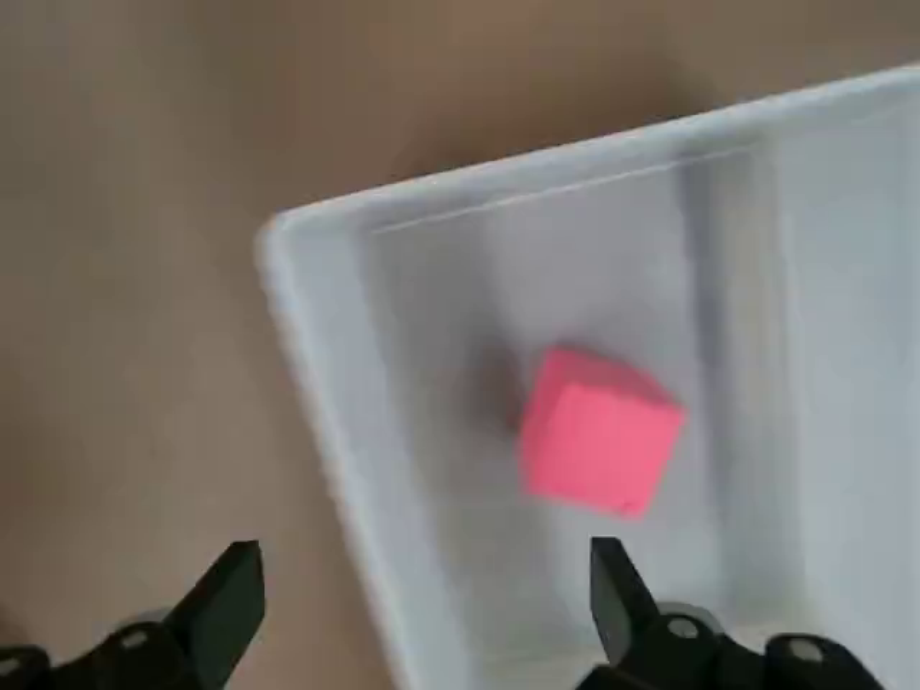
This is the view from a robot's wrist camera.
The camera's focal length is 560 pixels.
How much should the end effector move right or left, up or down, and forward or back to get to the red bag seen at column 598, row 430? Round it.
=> Right 7cm / up 0cm / forward 10cm
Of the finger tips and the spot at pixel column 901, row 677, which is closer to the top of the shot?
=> The finger tips
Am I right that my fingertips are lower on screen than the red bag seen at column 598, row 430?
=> Yes
